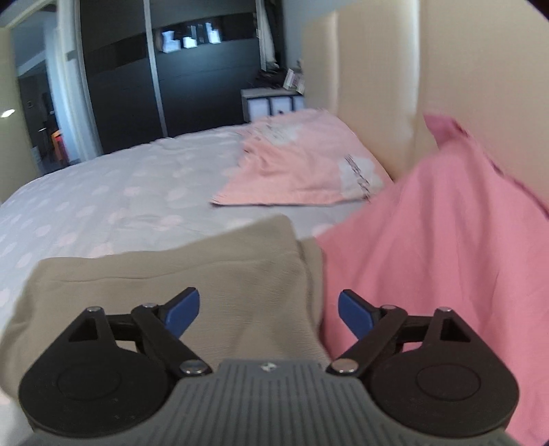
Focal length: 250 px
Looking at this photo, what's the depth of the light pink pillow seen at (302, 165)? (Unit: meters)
0.601
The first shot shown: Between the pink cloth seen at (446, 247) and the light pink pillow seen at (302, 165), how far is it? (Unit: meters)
0.443
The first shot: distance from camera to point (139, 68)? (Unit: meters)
1.649
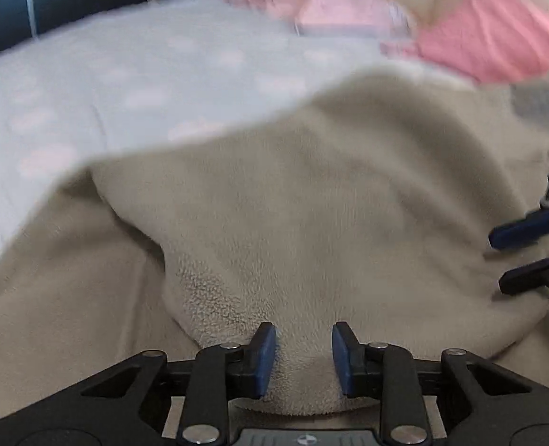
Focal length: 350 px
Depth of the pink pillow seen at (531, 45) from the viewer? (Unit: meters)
0.518
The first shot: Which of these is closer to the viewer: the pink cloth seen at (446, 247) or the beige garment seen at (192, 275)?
pink cloth
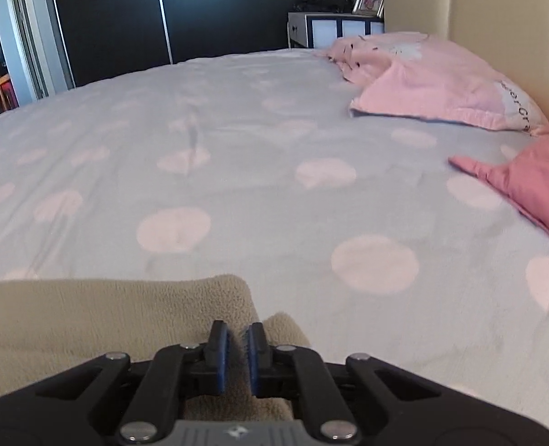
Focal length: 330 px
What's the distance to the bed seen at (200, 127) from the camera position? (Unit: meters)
0.540
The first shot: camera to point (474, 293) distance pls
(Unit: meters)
0.156
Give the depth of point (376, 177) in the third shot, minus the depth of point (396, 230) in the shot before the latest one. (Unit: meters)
0.188
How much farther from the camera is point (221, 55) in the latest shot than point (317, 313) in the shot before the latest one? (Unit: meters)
1.788
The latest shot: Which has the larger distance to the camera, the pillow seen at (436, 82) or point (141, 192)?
pillow seen at (436, 82)
